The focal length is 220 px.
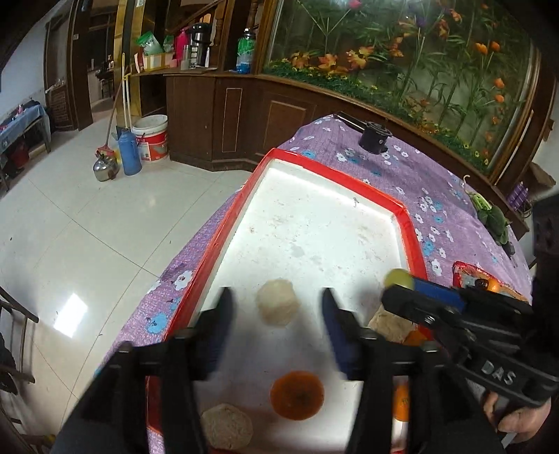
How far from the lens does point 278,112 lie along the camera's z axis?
118.7 centimetres

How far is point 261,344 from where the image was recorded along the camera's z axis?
138 millimetres

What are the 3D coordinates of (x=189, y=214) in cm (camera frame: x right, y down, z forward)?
(-52.7, -12.9, 122.8)

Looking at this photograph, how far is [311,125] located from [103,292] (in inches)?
45.73

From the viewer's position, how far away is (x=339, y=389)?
0.124 m

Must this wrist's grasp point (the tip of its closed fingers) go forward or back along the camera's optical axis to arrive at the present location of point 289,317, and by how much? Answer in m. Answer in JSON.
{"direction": "forward", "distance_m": 0.021}

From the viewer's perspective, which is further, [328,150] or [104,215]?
[104,215]

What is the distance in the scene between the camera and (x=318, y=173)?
26.5 cm

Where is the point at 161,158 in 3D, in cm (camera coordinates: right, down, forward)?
(-95.5, -64.2, 151.8)

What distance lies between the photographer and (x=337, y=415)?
11.1 cm

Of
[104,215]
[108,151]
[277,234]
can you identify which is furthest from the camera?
[108,151]

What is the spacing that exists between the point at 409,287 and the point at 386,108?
131.8 cm

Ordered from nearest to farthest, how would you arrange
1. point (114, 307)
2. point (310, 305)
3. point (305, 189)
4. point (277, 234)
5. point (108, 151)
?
point (310, 305), point (277, 234), point (305, 189), point (114, 307), point (108, 151)

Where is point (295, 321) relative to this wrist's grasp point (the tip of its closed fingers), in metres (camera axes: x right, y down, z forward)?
(0.014, 0.030, 0.024)

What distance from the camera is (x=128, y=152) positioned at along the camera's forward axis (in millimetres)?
1215

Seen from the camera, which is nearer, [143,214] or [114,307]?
[114,307]

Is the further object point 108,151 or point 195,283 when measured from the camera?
point 108,151

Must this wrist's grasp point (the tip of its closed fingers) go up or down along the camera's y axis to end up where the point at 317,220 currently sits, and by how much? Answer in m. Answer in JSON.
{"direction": "up", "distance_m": 0.051}

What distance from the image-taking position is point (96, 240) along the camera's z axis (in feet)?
3.147

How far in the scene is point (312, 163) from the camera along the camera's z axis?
260mm

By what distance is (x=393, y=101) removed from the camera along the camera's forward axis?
973mm

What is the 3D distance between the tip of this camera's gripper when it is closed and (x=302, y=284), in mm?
52

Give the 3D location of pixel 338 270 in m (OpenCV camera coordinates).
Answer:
(0.057, 0.032, 0.195)

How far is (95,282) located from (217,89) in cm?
129.8

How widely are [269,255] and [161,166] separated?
1678 mm

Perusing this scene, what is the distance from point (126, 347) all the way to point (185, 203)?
1345mm

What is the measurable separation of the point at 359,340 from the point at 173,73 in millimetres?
1574
